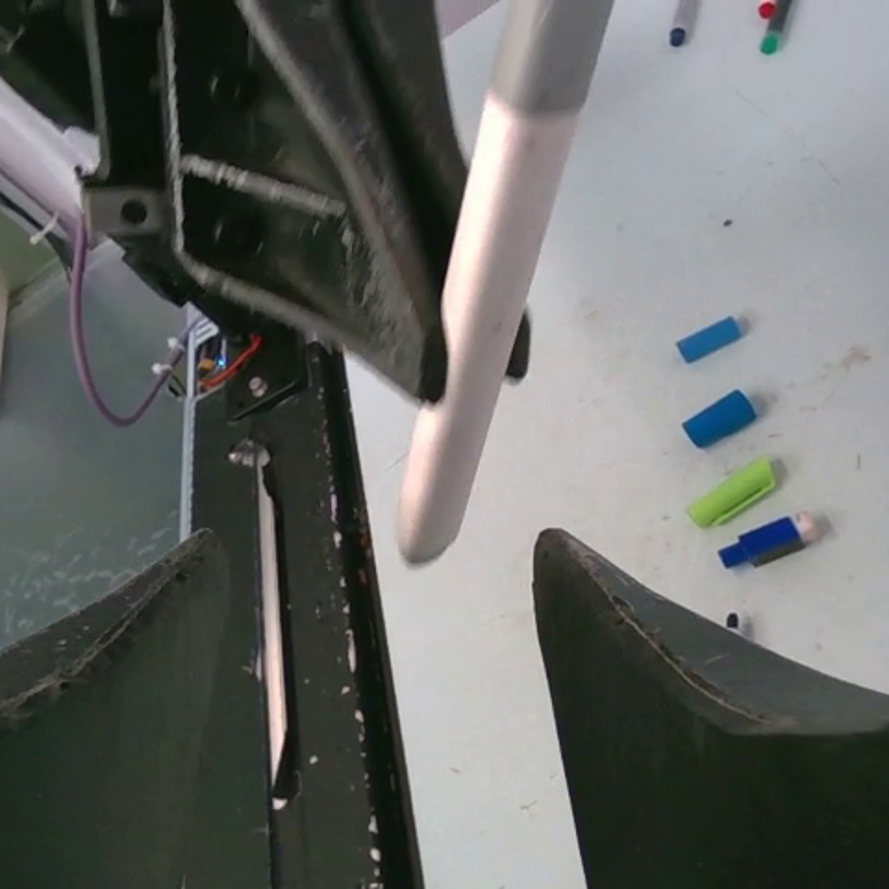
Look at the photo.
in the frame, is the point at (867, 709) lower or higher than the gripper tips lower
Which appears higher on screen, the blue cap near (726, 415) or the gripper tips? the blue cap near (726, 415)
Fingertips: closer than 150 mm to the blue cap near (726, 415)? nope
